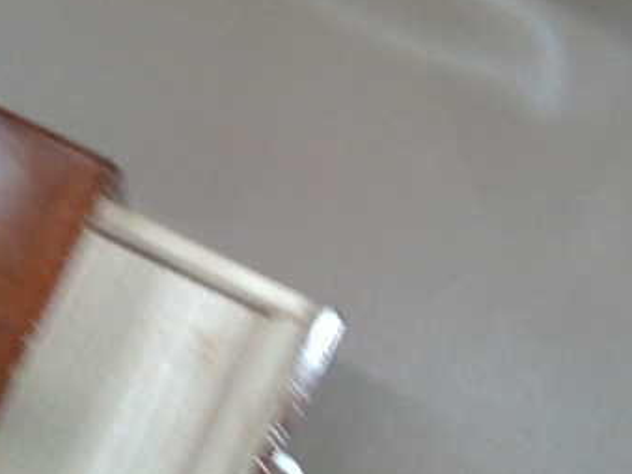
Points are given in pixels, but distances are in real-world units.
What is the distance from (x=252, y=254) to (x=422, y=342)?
149 millimetres

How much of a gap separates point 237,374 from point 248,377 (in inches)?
0.58

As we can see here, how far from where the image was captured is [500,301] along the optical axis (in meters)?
0.590

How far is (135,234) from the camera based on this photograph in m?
0.397

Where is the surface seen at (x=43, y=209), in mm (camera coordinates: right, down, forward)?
(-122, -12, 314)

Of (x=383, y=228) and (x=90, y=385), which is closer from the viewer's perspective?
(x=90, y=385)

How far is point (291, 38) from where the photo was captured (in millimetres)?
575

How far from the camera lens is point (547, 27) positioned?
0.625m

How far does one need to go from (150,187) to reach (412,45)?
0.780 ft

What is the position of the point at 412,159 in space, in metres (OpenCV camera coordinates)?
(0.074, -0.060, 0.586)

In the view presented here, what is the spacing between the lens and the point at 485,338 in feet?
1.915

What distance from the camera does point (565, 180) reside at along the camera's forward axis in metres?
0.614

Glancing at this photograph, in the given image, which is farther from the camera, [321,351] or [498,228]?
[498,228]

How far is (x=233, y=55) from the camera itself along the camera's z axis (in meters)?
0.563

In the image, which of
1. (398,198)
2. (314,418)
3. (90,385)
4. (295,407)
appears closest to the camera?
(295,407)

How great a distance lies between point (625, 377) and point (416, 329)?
0.585 feet

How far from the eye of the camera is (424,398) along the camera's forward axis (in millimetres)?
567

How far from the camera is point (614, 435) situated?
23.59 inches

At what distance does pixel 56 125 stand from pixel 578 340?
441mm

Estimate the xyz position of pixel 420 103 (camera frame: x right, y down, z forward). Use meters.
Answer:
(0.080, -0.104, 0.593)

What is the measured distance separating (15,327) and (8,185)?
6.4 cm

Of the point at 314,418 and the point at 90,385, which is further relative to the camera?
the point at 314,418

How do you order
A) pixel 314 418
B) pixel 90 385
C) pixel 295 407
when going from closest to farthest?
pixel 295 407, pixel 90 385, pixel 314 418
